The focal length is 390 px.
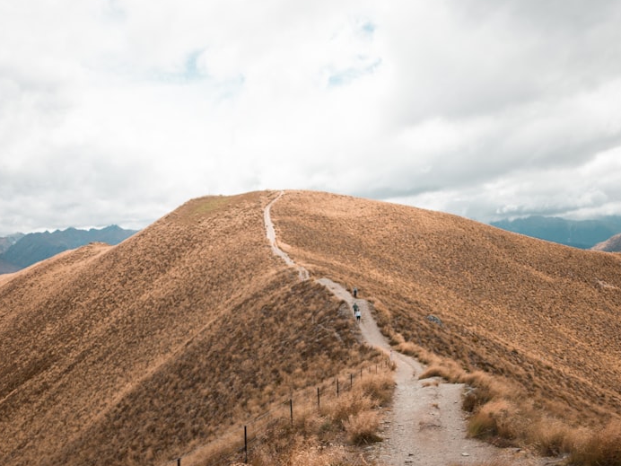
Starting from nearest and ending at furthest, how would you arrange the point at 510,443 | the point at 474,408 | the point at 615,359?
the point at 510,443 → the point at 474,408 → the point at 615,359

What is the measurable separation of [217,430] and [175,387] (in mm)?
9073

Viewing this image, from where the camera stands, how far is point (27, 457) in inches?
1155

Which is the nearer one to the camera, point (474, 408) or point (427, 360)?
point (474, 408)

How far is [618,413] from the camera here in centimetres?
2373

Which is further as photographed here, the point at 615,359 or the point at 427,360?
the point at 615,359

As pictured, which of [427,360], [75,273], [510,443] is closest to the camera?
[510,443]

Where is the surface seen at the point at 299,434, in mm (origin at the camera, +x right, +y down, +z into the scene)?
(-333, 6195, 11516)

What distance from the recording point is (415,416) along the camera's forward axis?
12.4m

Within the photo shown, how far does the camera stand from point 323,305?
2707 cm

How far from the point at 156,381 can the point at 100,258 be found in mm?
47646

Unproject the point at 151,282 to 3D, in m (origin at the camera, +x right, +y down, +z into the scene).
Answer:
(-21.81, 6.97, 53.59)

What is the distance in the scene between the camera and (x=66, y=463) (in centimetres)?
2554

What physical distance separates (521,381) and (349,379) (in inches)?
517

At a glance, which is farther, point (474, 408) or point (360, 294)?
point (360, 294)

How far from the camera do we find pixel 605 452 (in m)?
7.01

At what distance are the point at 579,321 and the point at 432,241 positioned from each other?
22627 mm

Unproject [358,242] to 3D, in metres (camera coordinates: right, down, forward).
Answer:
(7.01, 1.60, 55.73)

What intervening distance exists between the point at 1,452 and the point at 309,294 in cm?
2905

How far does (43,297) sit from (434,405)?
2651 inches

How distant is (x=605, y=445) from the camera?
704 centimetres

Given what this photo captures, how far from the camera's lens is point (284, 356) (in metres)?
23.1

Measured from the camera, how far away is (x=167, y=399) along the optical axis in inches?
1022
